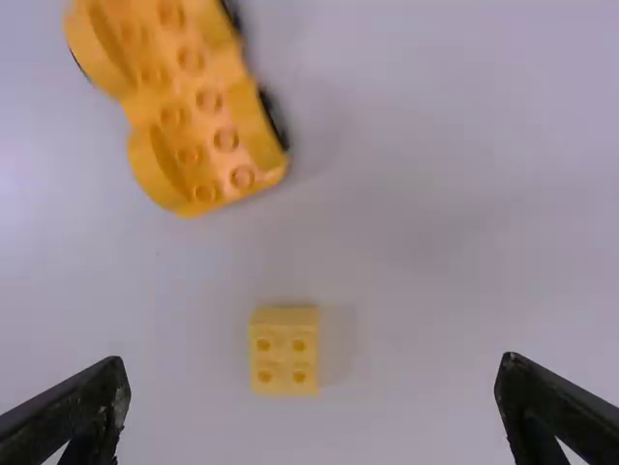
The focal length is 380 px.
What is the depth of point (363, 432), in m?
0.205
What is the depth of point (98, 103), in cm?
16.2
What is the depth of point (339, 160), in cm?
16.4
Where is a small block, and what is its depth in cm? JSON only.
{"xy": [282, 350], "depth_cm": 16.8}
